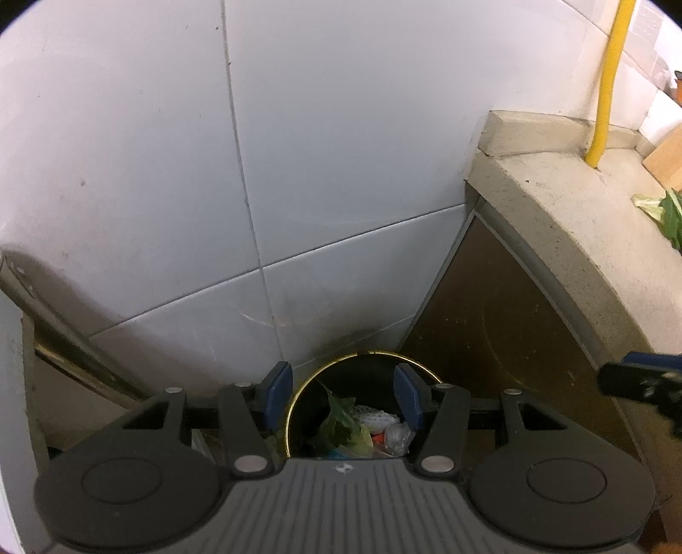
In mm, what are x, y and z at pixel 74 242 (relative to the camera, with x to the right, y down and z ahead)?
(-158, -31, 135)

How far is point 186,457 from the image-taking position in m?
0.056

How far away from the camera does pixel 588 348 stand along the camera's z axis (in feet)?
0.722

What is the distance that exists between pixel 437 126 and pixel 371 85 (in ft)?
0.235

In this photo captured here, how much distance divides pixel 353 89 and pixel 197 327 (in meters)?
0.228

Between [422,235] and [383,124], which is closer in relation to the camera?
[383,124]

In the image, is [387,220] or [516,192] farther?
[387,220]

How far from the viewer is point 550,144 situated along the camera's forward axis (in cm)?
25.8

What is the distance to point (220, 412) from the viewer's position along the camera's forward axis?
0.081 metres

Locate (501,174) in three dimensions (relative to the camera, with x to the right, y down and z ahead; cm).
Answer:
(13.5, -10.3, 23.5)

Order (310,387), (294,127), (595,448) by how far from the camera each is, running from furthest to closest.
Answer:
(310,387) > (294,127) > (595,448)

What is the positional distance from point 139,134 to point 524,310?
35.0 centimetres

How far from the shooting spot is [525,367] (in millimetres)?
318

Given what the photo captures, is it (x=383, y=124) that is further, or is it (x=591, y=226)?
(x=591, y=226)

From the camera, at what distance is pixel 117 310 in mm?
195

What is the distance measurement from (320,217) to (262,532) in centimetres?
21.5

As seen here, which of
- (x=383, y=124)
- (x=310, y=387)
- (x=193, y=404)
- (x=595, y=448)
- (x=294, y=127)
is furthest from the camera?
(x=310, y=387)

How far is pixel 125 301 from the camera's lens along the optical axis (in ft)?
0.637

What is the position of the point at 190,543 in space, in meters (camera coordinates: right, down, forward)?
(-0.025, 0.040, 0.035)

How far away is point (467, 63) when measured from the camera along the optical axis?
0.163 meters

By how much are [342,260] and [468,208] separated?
15.1cm

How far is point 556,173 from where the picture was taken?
0.243m

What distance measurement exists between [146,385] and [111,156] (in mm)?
258
